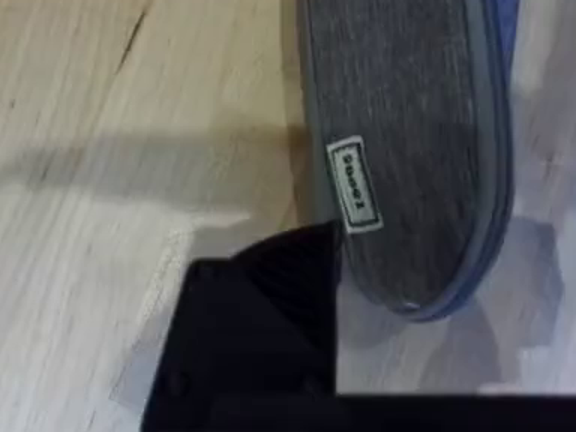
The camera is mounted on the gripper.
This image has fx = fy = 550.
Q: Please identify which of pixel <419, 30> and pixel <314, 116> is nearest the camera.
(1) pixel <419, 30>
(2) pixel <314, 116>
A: 1
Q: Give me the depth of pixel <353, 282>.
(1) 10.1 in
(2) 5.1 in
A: 1
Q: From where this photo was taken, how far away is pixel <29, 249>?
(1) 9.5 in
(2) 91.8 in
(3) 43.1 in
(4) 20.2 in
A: 1
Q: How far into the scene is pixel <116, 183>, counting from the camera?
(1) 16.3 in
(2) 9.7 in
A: 2
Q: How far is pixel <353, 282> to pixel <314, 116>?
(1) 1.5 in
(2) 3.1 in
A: 2
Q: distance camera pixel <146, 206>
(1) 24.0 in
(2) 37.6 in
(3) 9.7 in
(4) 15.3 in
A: 3
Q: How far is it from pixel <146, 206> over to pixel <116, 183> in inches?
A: 0.6 in
